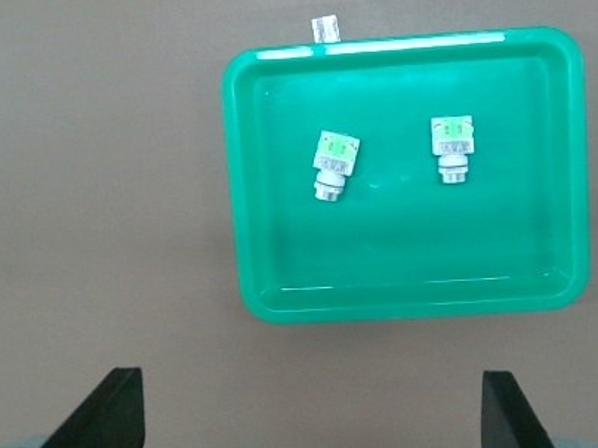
Q1. How far is the green tray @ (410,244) from my fingertips?
A1. 407 mm

